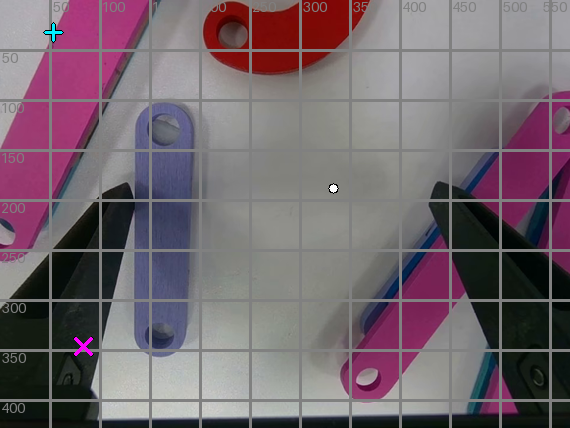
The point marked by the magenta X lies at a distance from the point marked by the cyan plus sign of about 9.7 centimetres.
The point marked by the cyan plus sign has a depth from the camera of 11.5 centimetres.
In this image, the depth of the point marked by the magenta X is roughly 8.0 centimetres.
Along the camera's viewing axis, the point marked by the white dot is 13.9 centimetres out.
